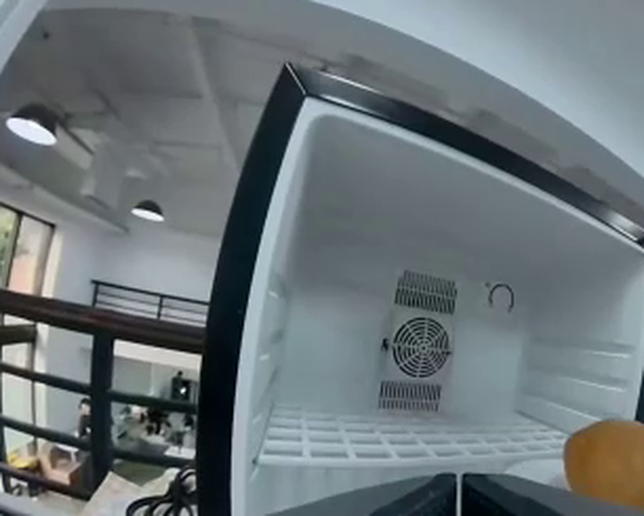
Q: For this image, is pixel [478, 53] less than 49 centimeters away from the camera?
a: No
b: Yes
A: a
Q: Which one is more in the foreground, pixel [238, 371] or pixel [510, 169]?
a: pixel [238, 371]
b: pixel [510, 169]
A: a
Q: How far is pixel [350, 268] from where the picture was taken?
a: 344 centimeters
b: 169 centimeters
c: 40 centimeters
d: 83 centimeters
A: c
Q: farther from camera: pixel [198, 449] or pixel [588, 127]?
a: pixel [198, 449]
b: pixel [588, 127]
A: b
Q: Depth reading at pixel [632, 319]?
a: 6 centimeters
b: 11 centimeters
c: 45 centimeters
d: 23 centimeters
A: d
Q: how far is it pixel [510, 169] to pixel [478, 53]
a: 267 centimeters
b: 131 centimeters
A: b
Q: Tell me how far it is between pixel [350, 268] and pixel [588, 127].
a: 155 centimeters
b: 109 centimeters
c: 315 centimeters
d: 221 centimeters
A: a
